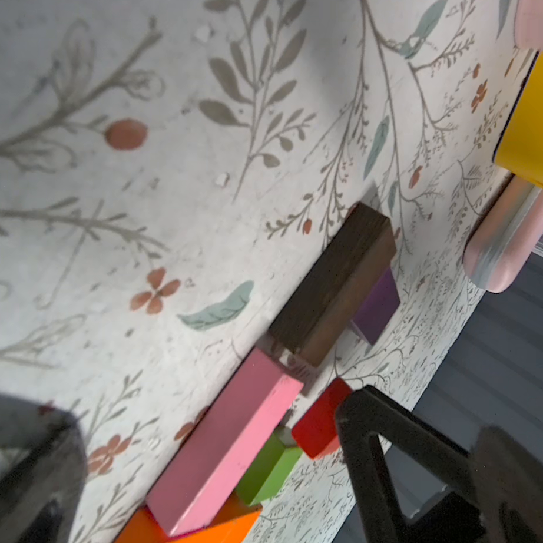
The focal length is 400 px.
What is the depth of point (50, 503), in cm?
8.2
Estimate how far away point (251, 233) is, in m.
0.114
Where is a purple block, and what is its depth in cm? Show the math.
Position in the image: (377, 308)
Edges: (360, 335), (395, 283)
Size in the image = sqrt((395 - 360)**2 + (335 - 283)**2) = 63 px
Real size ~ 2.9 cm
Distance = focal length * real size / size in the image = 400 * 2.9 / 63 = 18.4 cm
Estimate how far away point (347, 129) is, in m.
0.127
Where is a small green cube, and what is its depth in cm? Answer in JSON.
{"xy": [260, 485], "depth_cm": 17.8}
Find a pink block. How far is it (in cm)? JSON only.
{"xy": [193, 488], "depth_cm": 13.3}
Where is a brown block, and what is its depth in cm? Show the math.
Position in the image: (330, 294)
Edges: (291, 351), (385, 216)
Size in the image = sqrt((385 - 291)**2 + (351 - 216)**2) = 165 px
Real size ~ 5.9 cm
Distance = focal length * real size / size in the image = 400 * 5.9 / 165 = 14.3 cm
